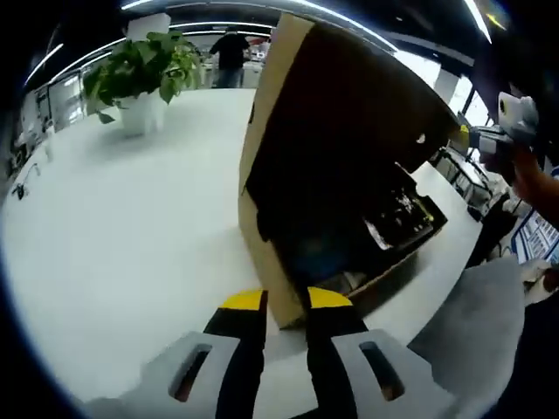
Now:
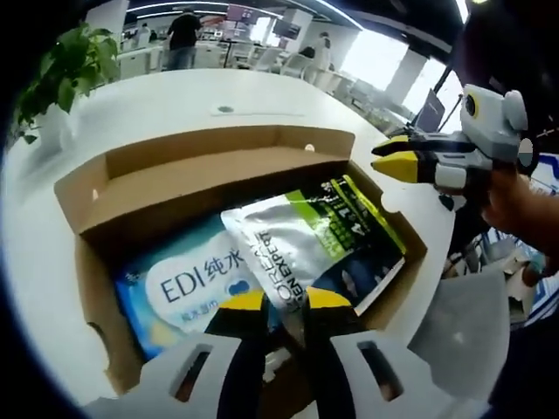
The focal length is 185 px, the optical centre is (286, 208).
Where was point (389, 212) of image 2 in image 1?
[421, 196]
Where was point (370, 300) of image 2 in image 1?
[413, 239]
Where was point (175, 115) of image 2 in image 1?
hidden
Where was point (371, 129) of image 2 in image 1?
hidden
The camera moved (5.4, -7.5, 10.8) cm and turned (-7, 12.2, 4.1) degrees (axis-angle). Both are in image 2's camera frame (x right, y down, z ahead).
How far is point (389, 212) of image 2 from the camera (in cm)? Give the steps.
Match in image 1: (421, 196)
Lens distortion: too large to triangulate
Depth ≈ 19.2 cm
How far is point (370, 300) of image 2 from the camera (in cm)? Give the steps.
Match in image 1: (413, 239)
Lens distortion: too large to triangulate
Depth ≈ 13.3 cm
